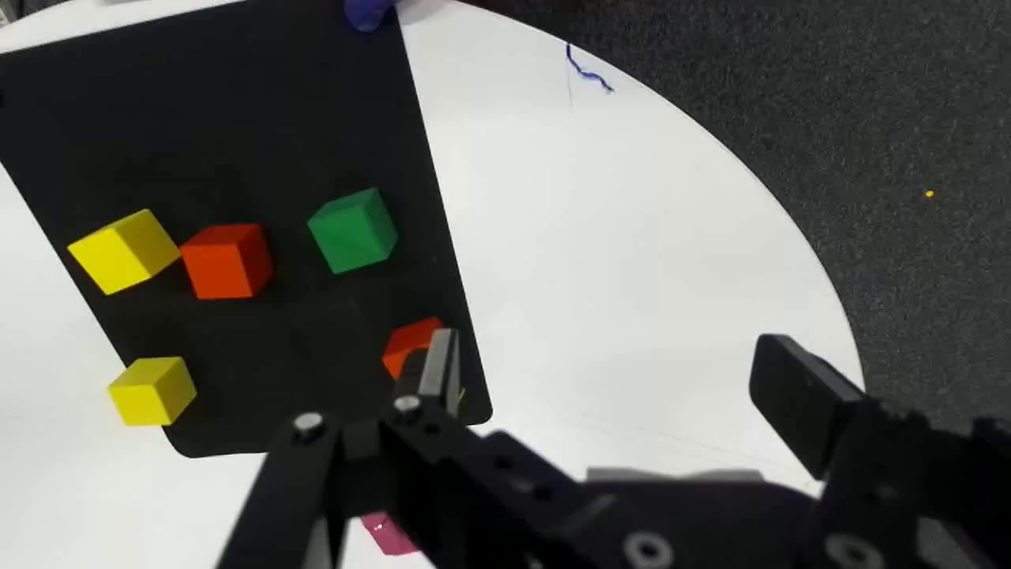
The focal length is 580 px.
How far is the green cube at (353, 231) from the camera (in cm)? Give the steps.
True size ≈ 6.3 cm
Endpoints: (319, 247), (390, 216)
Size in pixels = √((390 − 319)² + (247 − 216)²) = 77 px
Depth = focal length × true size ÷ size in pixels = 580 × 6.3 ÷ 77 = 47.5 cm
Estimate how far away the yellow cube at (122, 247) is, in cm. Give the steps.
True size ≈ 5.1 cm
Endpoints: (110, 223), (140, 283)
Size in pixels = √((140 − 110)² + (283 − 223)²) = 67 px
Depth = focal length × true size ÷ size in pixels = 580 × 5.1 ÷ 67 = 44.1 cm
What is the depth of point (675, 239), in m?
0.505
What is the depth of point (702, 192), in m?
0.485
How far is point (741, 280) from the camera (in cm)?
52.3
